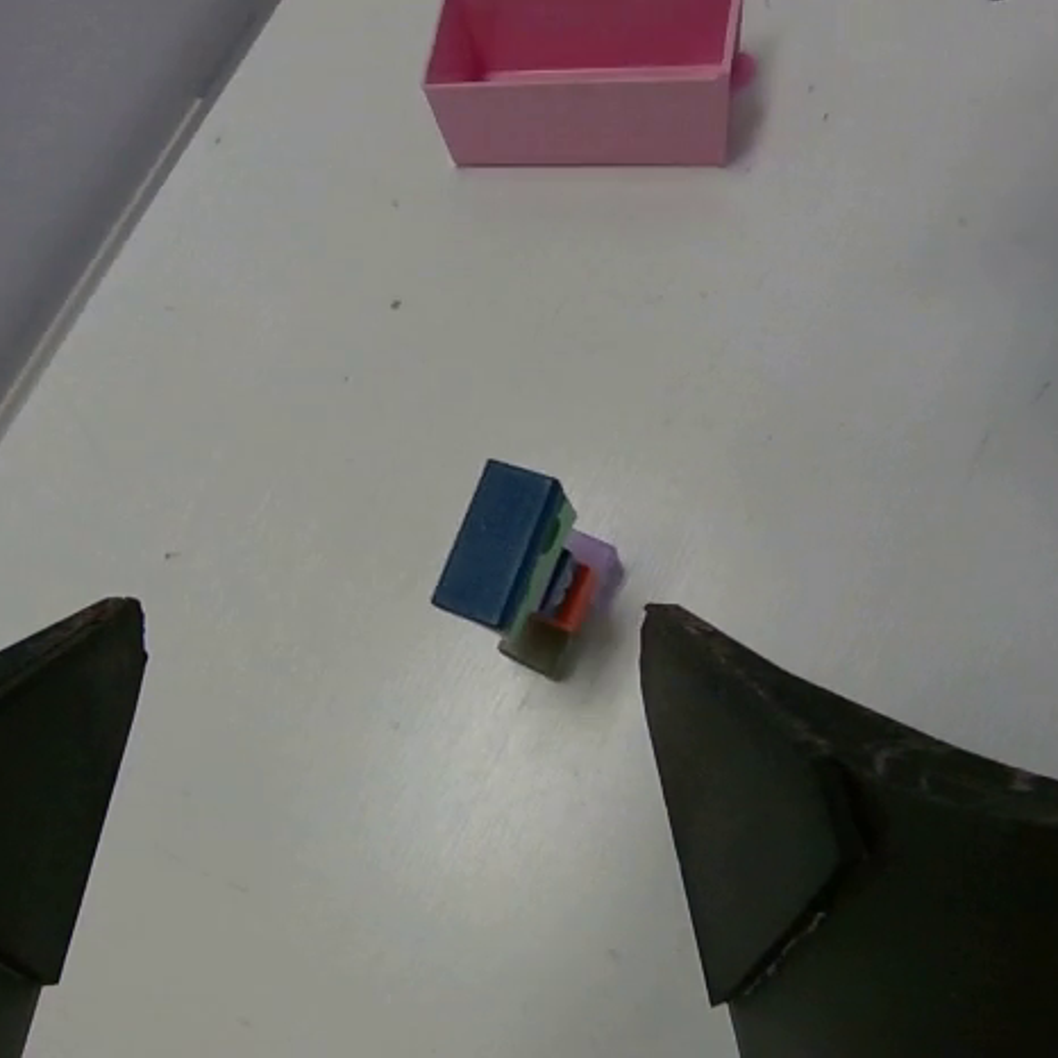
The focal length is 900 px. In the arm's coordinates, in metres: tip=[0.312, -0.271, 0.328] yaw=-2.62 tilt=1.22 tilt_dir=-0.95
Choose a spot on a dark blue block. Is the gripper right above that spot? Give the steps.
Dark blue block: pixel (514, 507)
Where the gripper would land: (583, 751)
Offset right in the image ≈ -0.007 m
Offset up in the image ≈ 0.078 m
Image right, in the arm's axes = (cos(yaw), sin(yaw)) = (cos(-2.62), sin(-2.62)) = (-0.867, -0.498)
Image up, in the arm's axes = (-sin(yaw), cos(yaw)) = (0.498, -0.867)
Move = offset right × image right + offset up × image up = -0.007 × (-0.867, -0.498) + 0.078 × (0.498, -0.867) = (0.045, -0.064) m
Goal = tip + move = (0.312, -0.271) + (0.045, -0.064) = (0.357, -0.335) m
Length of the move = √(0.045² + (-0.064)²) = 0.078 m
Lined up (within 0.02 m)? 0.078 ≥ 0.02, so no
